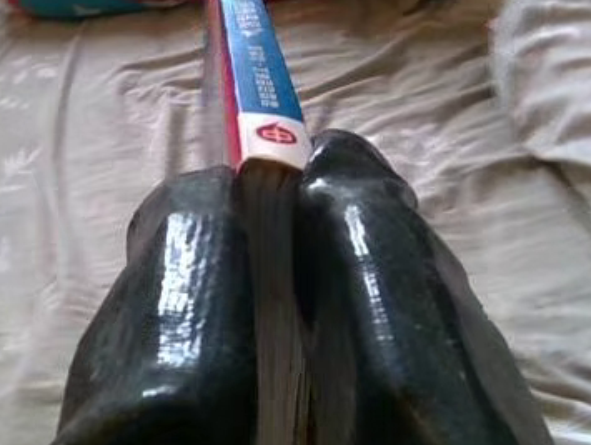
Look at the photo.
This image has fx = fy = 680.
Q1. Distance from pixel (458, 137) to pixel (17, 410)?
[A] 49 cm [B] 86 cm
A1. [A]

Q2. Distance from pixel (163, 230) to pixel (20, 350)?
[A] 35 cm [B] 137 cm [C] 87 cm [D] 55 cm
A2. [D]

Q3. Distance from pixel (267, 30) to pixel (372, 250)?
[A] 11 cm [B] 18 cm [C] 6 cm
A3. [C]

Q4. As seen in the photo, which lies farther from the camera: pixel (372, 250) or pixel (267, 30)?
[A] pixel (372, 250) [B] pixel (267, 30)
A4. [B]

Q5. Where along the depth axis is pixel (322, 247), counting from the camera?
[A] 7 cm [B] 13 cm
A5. [A]

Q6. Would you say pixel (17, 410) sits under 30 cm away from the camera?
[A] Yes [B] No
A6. [B]

